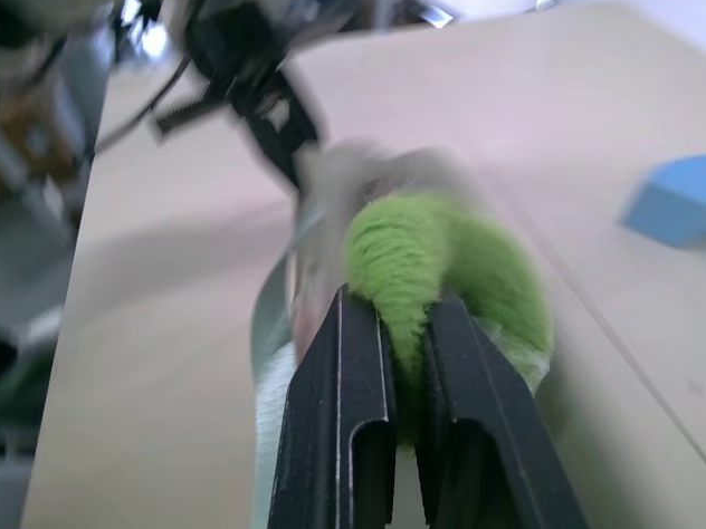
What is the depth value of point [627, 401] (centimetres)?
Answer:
about 28.1 centimetres
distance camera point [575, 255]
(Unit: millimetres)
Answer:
about 364 millimetres
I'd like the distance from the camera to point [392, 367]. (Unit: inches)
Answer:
about 2.7 inches
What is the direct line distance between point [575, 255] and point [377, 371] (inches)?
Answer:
about 13.9 inches
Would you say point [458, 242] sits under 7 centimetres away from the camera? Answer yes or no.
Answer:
no
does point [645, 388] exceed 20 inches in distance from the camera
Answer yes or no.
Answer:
no
